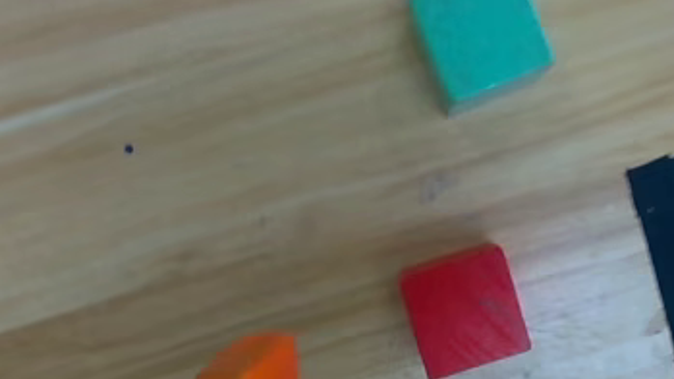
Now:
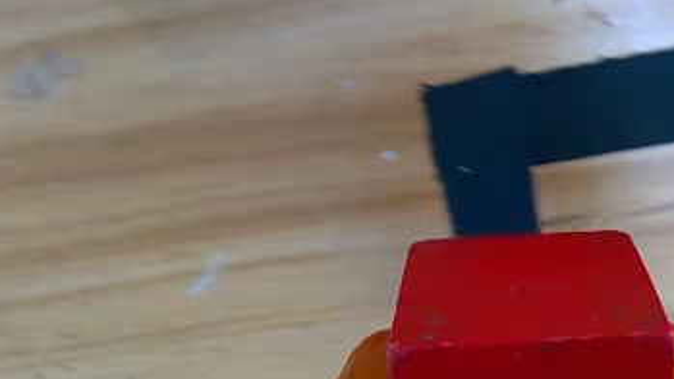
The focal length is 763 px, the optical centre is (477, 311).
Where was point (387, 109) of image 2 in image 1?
[608, 183]
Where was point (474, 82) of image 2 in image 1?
[650, 164]
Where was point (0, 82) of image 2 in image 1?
[414, 193]
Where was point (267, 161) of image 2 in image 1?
[549, 218]
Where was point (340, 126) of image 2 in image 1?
[586, 195]
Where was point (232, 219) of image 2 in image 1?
[529, 254]
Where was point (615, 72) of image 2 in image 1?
out of view
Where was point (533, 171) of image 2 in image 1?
out of view
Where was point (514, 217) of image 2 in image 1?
out of view
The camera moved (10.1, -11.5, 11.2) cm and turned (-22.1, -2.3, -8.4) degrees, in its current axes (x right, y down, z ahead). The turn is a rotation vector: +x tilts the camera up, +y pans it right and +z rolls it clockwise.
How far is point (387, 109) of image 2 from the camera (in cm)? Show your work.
In image 1: (608, 183)
Lens distortion: small
Without the rotation = (608, 183) rotated by (22.1, 2.3, 8.4) degrees = (707, -132)
Disparity in x = 707 - 387 = 320 px
Pixels from centre = 707 - 477 = 230 px
Depth = (focal length · move right - pixels from centre · move ahead) / disparity = (763 · 10.1 - 230 · 11.2) / 320 = (7706.3 - 2576) / 320 = 5130.3 / 320 = 16.0 cm
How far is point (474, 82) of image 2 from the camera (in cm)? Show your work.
In image 1: (650, 164)
Lens distortion: small
Without the rotation = (650, 164) rotated by (22.1, 2.3, 8.4) degrees = (761, -150)
Disparity in x = 761 - 474 = 287 px
Pixels from centre = 761 - 477 = 284 px
Depth = (focal length · move right - pixels from centre · move ahead) / disparity = (763 · 10.1 - 284 · 11.2) / 287 = (7706.3 - 3180.8) / 287 = 4525.5 / 287 = 15.8 cm
